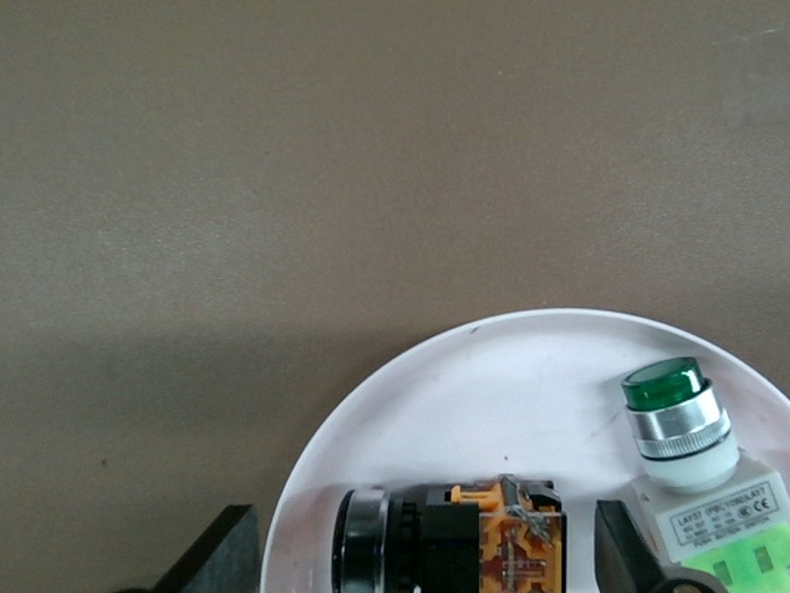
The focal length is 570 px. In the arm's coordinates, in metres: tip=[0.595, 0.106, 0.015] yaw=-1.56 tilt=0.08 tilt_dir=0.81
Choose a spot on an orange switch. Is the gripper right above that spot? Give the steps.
Orange switch: pixel (476, 553)
Where the gripper would land: (430, 515)
Error right in the image ~ 0.014 m
Error up in the image ~ -0.008 m
Image right, in the arm's axes = (cos(yaw), sin(yaw)) = (cos(-1.56), sin(-1.56)) = (0.011, -1.000)
Image up, in the arm's axes = (-sin(yaw), cos(yaw)) = (1.000, 0.011)
Move = error right * image right + error up * image up = 0.014 * (0.011, -1.000) + (-0.008) * (1.000, 0.011) = (-0.008, -0.014) m
New position = tip + move = (0.595, 0.106) + (-0.008, -0.014) = (0.587, 0.092) m
Distance to move = sqrt((-0.008)**2 + (-0.014)**2) = 0.016 m
Lined up (within 0.02 m)? 0.016 < 0.02, so yes
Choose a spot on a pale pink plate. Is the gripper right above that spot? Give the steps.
Pale pink plate: pixel (476, 382)
Where the gripper would land: (430, 515)
Error right in the image ~ 0.013 m
Error up in the image ~ 0.035 m
Image right, in the arm's axes = (cos(yaw), sin(yaw)) = (cos(-1.56), sin(-1.56)) = (0.011, -1.000)
Image up, in the arm's axes = (-sin(yaw), cos(yaw)) = (1.000, 0.011)
Move = error right * image right + error up * image up = 0.013 * (0.011, -1.000) + 0.035 * (1.000, 0.011) = (0.035, -0.013) m
New position = tip + move = (0.595, 0.106) + (0.035, -0.013) = (0.630, 0.093) m
Distance to move = sqrt(0.035**2 + (-0.013)**2) = 0.037 m
Lined up (within 0.02 m)? 0.037 >= 0.02, so no
